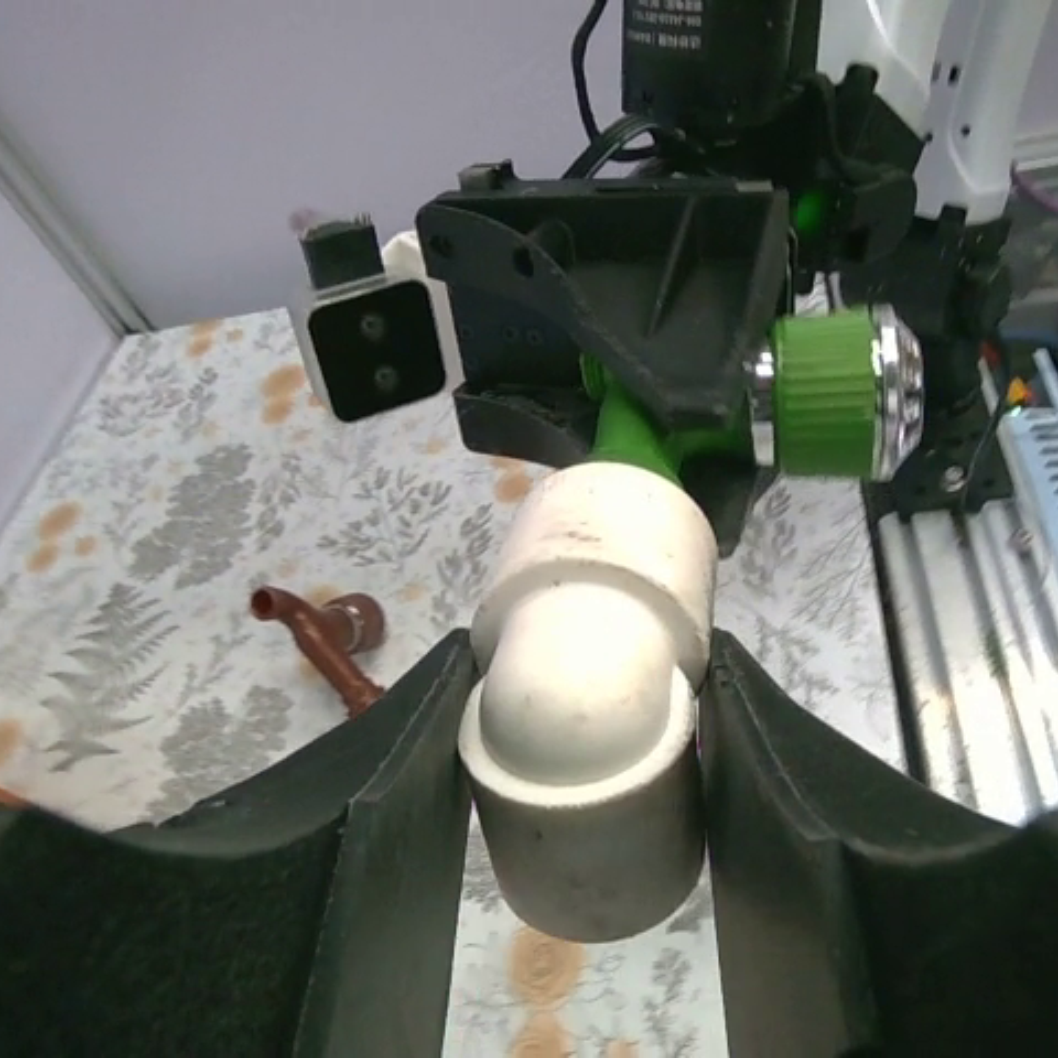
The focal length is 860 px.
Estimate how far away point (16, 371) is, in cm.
79.1
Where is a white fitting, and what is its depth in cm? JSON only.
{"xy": [591, 629], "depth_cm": 11.5}
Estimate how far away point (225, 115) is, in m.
0.757
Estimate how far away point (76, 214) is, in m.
0.840
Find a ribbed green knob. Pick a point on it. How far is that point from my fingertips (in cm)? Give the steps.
Where the fingertips would meet: at (587, 648), depth ≈ 14.9 cm
Ribbed green knob: at (827, 397), depth ≈ 18.1 cm
Forward = object depth − fingertip depth = 18.1 − 14.9 = 3.2 cm
Right of the fingertips ≈ 5.0 cm
Down from the fingertips ≈ -4.9 cm
Straight-line distance = √(forward² + right² + down²) = √(3.2² + 5.0² + (-4.9)²) = 7.7 cm
